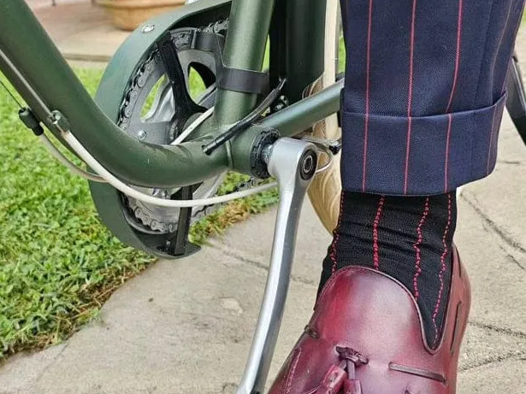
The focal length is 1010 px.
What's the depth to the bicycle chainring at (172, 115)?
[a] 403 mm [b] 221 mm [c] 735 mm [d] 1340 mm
[c]
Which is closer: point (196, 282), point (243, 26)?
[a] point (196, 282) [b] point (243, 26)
[b]
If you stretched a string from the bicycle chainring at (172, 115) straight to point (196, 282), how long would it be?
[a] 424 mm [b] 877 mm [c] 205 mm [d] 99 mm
[c]
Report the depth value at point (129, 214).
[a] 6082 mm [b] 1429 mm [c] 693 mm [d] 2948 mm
[c]
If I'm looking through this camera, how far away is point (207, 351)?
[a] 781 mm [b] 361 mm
[a]
